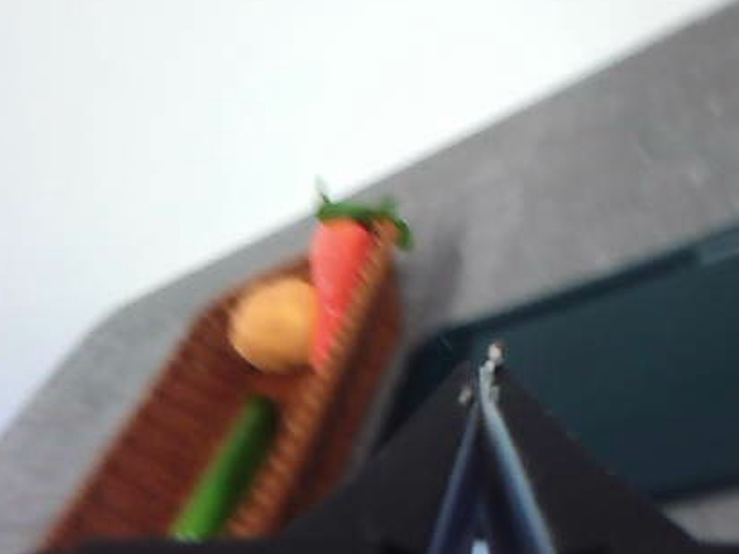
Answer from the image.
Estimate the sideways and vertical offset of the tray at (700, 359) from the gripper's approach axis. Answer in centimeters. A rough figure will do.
Shift 10 centimeters to the right and 12 centimeters down.
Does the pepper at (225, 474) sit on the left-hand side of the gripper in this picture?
Yes
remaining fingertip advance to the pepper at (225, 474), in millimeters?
It's 284 millimeters.
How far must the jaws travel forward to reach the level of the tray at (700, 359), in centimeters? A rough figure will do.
About 23 centimeters along the axis.
